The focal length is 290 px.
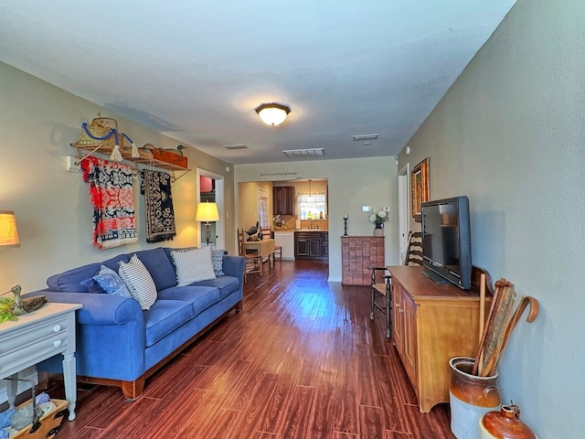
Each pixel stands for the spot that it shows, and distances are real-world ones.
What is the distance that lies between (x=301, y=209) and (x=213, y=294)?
6528 millimetres

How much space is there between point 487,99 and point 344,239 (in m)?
3.93

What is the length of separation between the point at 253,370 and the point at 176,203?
107 inches

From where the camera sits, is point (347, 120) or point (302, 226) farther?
point (302, 226)

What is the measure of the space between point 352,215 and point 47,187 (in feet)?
15.4

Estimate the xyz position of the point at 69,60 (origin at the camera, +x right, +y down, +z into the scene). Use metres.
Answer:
(-1.61, -1.15, 2.13)

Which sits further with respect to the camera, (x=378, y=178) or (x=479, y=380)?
(x=378, y=178)

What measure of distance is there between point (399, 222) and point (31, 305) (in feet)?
16.1

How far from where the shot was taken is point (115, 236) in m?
3.10

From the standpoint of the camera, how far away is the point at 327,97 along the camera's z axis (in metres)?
2.83

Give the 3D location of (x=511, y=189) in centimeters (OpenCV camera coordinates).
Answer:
(123, -17, 165)

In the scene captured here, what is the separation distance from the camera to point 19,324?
162cm

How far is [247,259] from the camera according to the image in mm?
6555

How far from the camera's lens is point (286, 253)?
893 centimetres

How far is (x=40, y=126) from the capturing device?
2.44 meters

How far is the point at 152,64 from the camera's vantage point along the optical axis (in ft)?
7.13

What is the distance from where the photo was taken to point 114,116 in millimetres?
3223

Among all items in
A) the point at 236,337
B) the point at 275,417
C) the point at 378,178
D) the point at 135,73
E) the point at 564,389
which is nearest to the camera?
the point at 564,389

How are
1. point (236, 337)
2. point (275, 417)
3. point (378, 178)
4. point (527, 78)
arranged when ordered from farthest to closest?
point (378, 178) > point (236, 337) > point (275, 417) > point (527, 78)

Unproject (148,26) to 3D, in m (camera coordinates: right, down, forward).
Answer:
(-0.86, -1.15, 1.76)

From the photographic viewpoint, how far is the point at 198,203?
480 centimetres

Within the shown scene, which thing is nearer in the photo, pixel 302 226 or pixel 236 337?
pixel 236 337

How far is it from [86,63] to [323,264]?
670 centimetres
